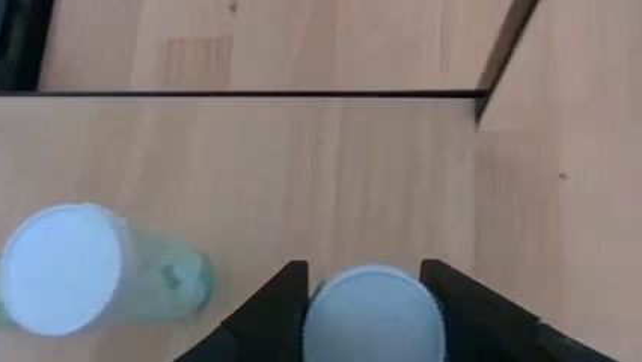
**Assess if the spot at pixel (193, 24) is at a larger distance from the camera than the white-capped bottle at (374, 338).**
Yes.

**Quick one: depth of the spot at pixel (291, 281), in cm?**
9.2 centimetres.

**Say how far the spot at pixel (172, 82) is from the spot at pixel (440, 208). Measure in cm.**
14.1 centimetres.

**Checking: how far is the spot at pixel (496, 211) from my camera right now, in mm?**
194 millimetres.

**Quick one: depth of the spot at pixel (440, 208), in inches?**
6.0 inches.

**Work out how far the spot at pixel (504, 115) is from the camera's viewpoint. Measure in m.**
0.203 metres.

